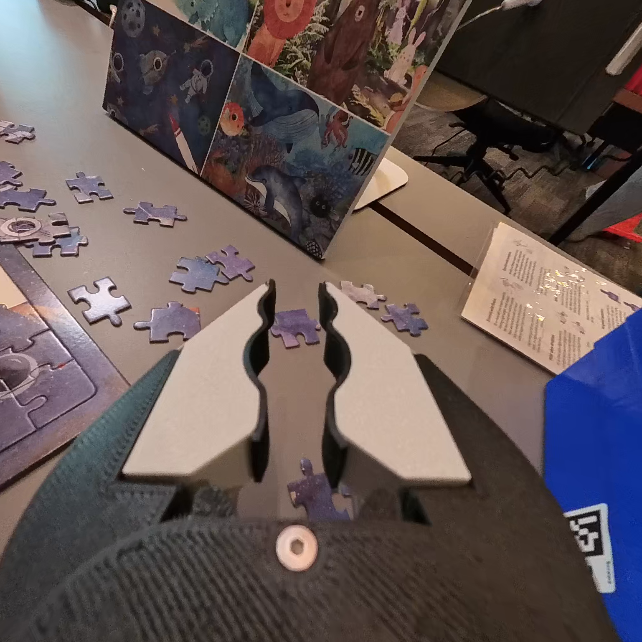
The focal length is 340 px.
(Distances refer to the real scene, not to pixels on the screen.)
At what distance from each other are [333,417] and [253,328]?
3.9 cm

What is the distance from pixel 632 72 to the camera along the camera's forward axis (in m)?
0.222

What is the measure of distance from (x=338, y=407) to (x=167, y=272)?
215 mm

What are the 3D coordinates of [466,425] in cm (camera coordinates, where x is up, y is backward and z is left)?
(-2.3, -7.6, -3.1)

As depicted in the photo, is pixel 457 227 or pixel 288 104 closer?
pixel 288 104

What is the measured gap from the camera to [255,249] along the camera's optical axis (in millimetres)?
289

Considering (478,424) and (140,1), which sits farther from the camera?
(140,1)

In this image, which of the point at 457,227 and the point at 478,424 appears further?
the point at 457,227

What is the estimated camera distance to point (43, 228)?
23.4 cm

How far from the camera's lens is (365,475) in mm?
70

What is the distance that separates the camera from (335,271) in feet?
0.995

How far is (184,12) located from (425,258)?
0.316 m

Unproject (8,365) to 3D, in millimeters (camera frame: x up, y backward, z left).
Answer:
(-24, -175, 172)

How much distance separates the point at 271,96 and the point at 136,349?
0.232m

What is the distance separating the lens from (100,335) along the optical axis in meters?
0.202

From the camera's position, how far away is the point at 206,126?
12.11 inches

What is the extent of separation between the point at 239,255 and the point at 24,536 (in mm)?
246

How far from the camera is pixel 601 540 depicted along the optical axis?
0.566ft

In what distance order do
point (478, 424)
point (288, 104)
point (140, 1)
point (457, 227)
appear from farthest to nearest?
point (457, 227) → point (140, 1) → point (288, 104) → point (478, 424)

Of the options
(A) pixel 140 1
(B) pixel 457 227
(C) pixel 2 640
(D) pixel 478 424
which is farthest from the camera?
(B) pixel 457 227

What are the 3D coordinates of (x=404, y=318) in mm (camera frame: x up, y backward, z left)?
(3, -291, -70)

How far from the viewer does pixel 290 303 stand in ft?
0.868

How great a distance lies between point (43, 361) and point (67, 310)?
0.122 ft
